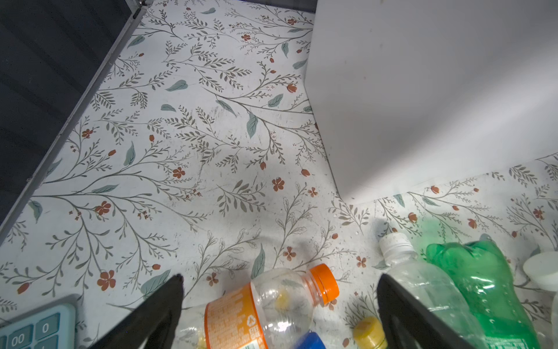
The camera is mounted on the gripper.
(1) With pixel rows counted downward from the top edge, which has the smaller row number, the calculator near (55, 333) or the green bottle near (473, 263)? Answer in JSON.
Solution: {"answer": "the green bottle"}
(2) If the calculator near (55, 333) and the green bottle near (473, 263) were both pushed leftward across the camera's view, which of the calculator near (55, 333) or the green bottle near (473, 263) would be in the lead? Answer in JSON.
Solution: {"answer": "the calculator"}
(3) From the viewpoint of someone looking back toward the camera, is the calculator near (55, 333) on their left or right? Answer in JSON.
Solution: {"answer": "right"}
